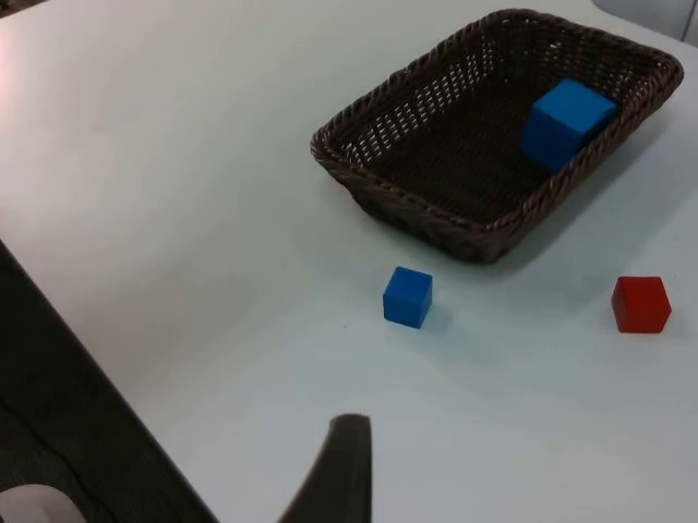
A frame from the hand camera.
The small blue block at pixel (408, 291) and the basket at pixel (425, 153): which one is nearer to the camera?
The small blue block
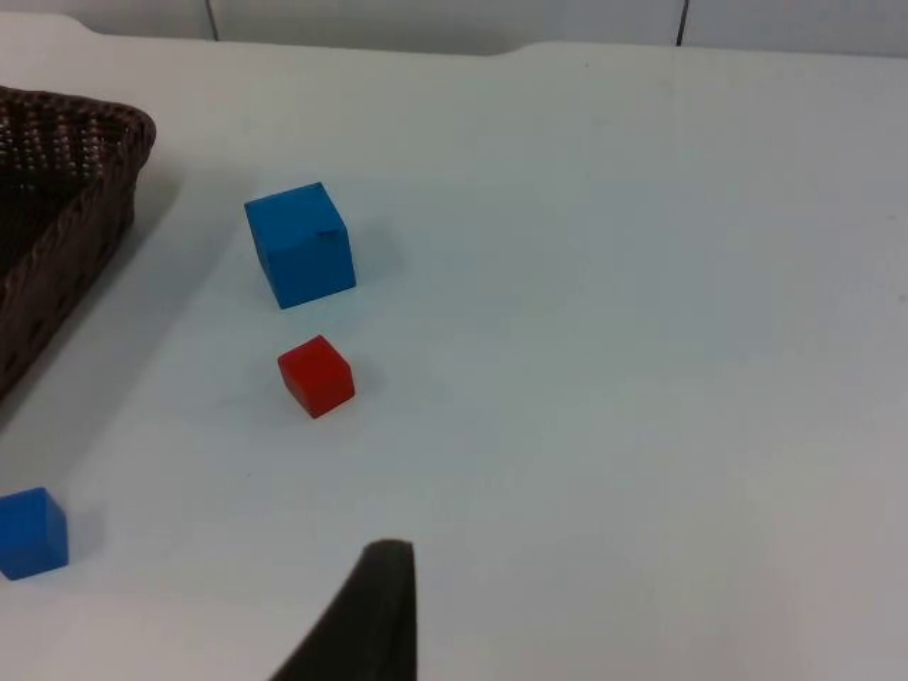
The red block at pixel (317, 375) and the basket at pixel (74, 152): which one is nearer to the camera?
The red block
